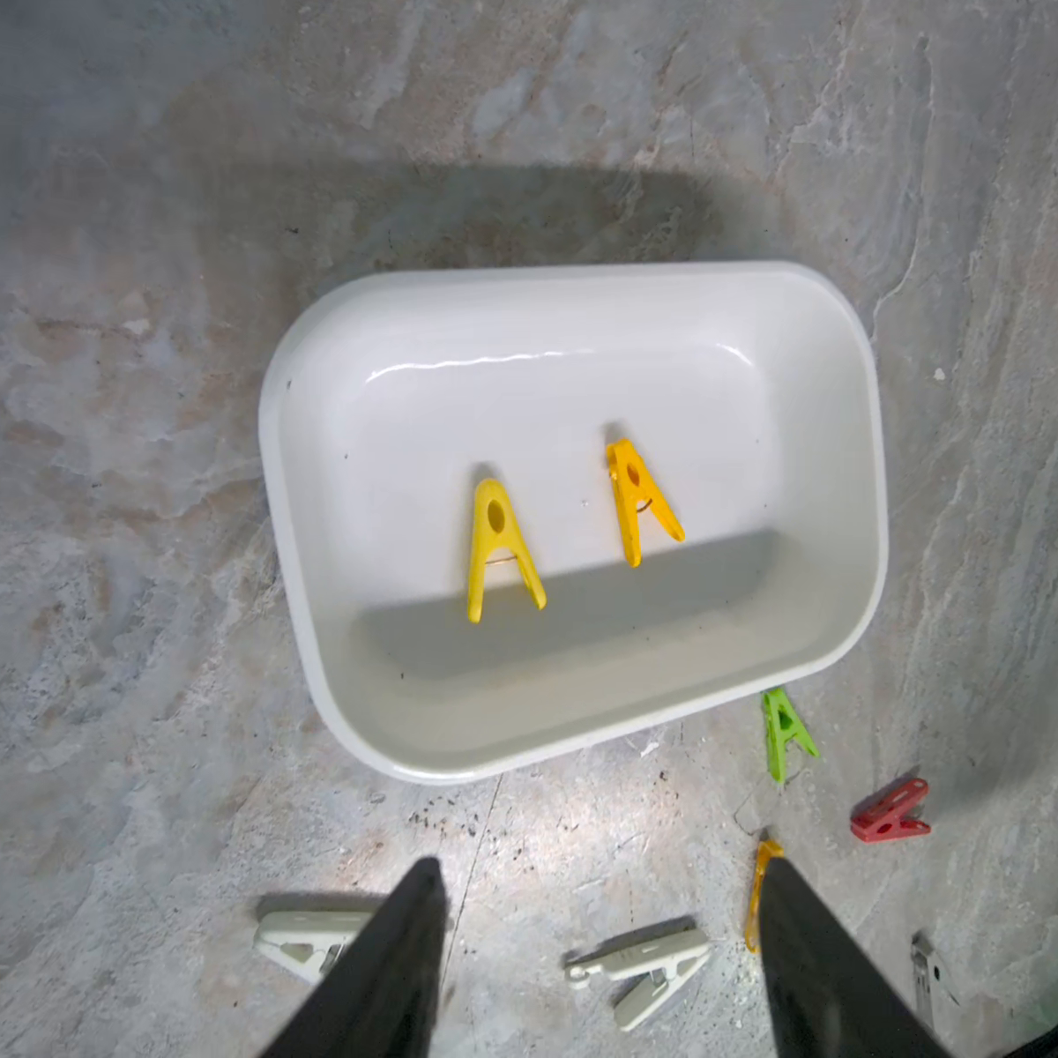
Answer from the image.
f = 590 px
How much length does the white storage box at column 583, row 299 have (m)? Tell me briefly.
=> Looks like 0.248 metres.
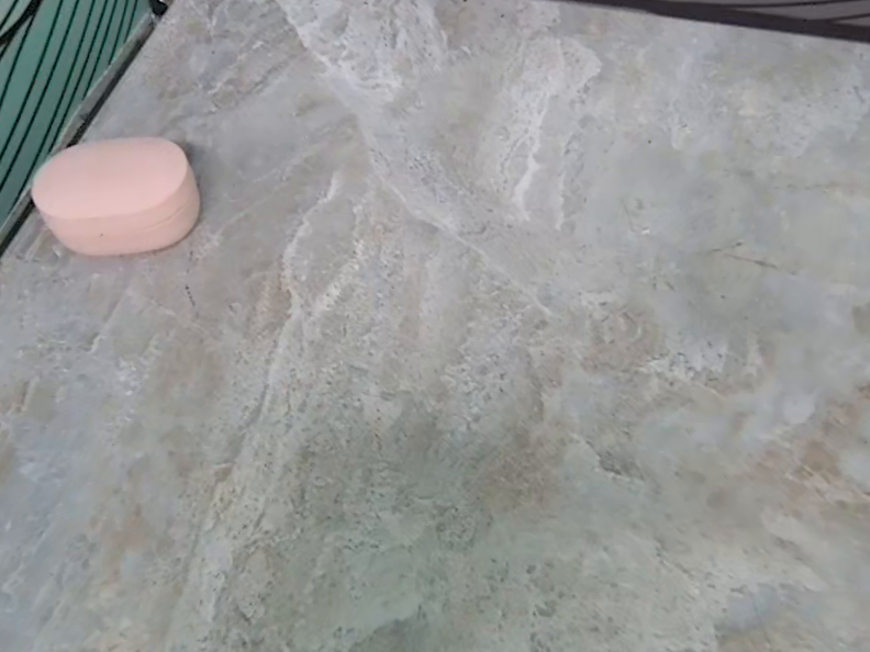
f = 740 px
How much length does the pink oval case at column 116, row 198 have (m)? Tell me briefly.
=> Looks like 0.059 metres.
